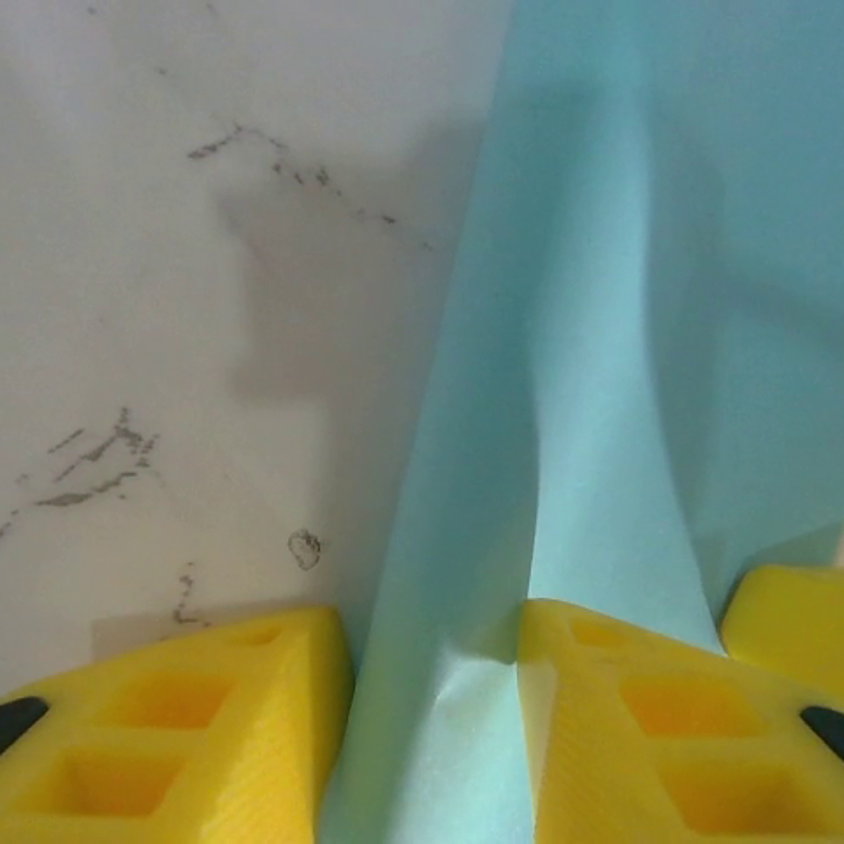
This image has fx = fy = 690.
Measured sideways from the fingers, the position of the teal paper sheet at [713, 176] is 0.042 meters to the right.
